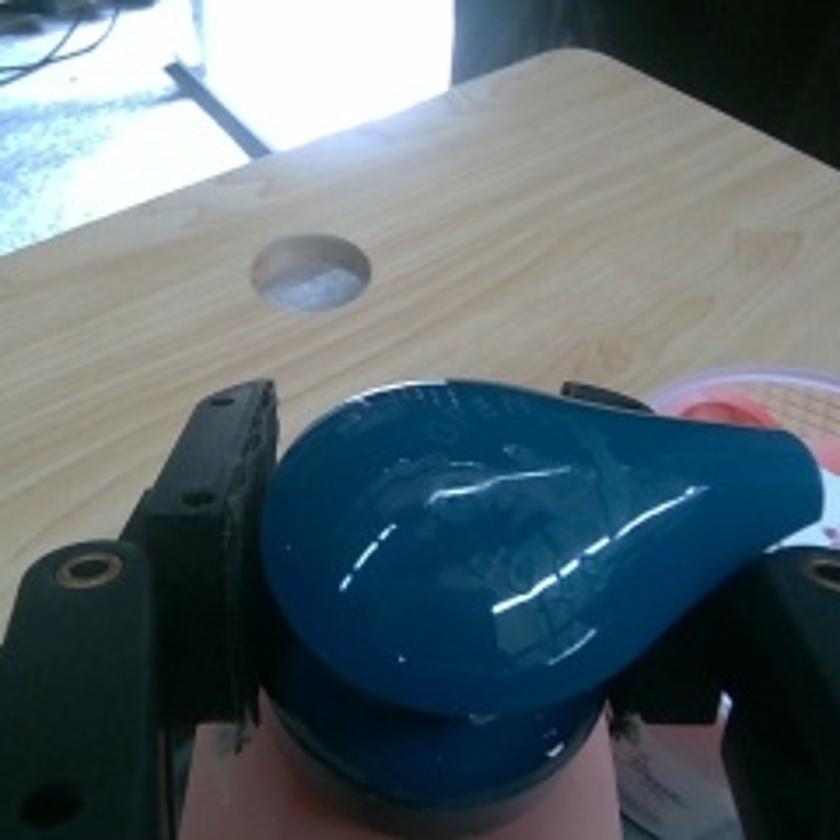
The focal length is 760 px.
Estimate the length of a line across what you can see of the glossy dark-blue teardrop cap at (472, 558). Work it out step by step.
True span ≈ 4.8 cm
Edge pixels: (295, 729), (628, 409)
Span in the image = √((628 - 295)² + (729 - 409)²) = 462 px
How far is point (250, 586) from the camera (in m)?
0.08
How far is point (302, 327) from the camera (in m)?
0.29
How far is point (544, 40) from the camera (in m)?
1.22
